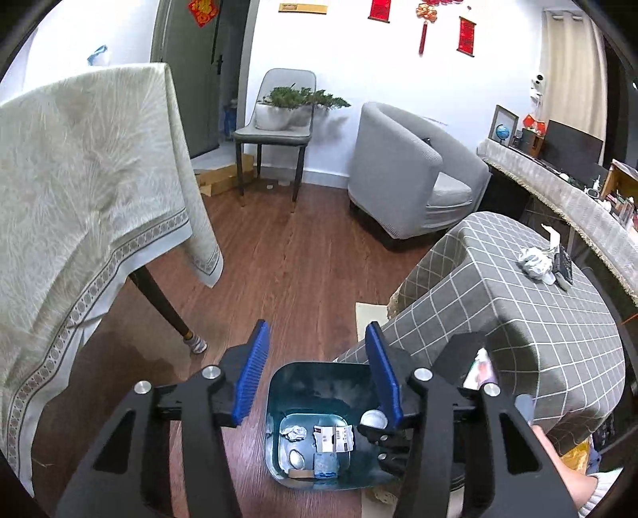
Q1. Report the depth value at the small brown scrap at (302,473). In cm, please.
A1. Roughly 41.9 centimetres

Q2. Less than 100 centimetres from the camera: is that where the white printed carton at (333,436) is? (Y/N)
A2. Y

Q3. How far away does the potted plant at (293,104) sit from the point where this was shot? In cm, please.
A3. Roughly 106.4 centimetres

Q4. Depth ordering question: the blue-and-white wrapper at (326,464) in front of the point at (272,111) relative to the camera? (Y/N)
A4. Y

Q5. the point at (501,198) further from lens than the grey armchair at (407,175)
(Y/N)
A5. Y

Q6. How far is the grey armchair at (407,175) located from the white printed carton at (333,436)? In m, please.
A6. Roughly 0.990 metres

